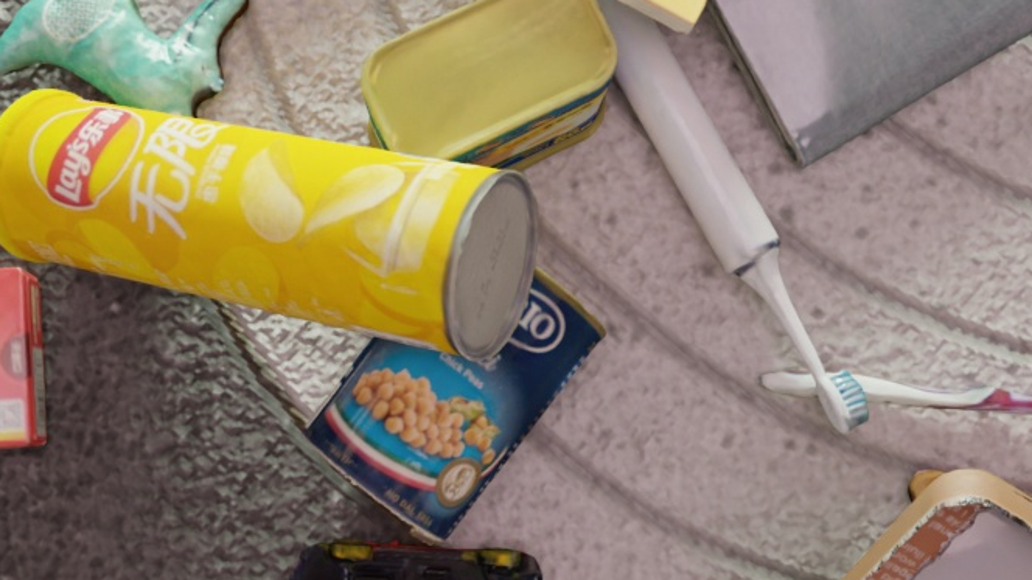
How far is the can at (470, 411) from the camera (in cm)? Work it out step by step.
Edges: (540, 269), (366, 495)
Real size ≈ 11.5 cm
Size in the image = √((540 - 366)² + (495 - 269)²) = 285 px
Focal length ≈ 1430 px
Distance from the camera = focal length · real size / size in the image = 1430 · 11.5 / 285 = 57.7 cm
